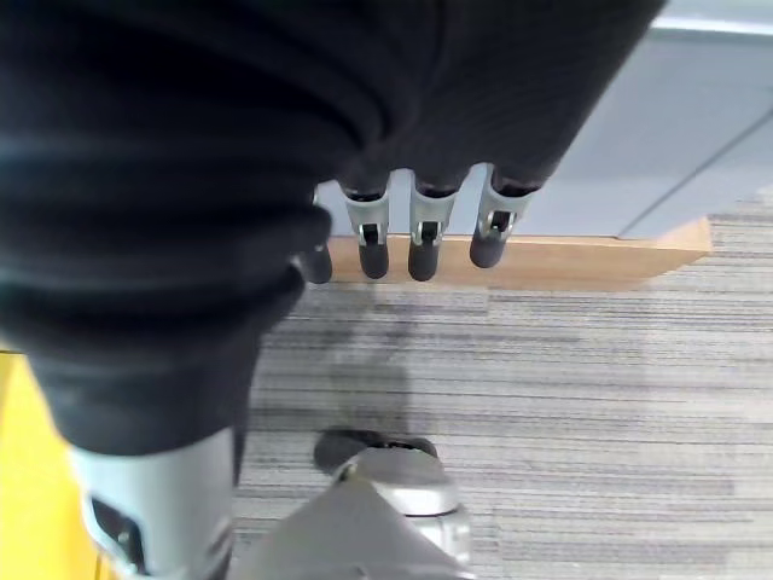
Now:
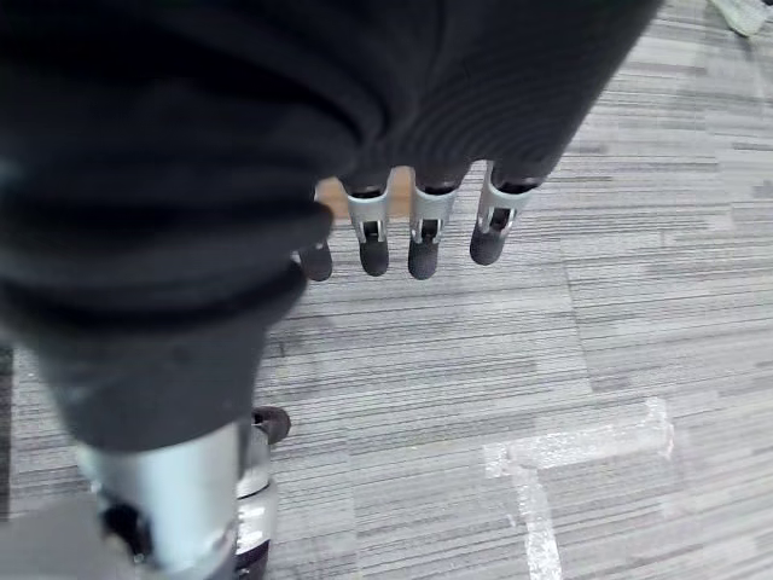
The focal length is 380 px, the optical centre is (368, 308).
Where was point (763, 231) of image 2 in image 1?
out of view
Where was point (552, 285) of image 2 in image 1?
[760, 388]
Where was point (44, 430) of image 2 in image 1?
hidden
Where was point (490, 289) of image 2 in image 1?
[684, 385]
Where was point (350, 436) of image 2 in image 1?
[504, 538]
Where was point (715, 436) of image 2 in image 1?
out of view
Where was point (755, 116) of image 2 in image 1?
out of view
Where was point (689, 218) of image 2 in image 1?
out of view
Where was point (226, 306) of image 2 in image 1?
on the gripper
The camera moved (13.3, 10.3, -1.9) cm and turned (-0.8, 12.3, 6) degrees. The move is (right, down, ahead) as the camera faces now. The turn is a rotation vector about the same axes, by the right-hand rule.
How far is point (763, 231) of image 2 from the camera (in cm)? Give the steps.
Match in image 1: out of view, so can't triangulate
Depth ~ 84.4 cm
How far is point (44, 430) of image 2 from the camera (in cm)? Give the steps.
Match in image 1: hidden, so can't triangulate
Depth ~ 48.7 cm
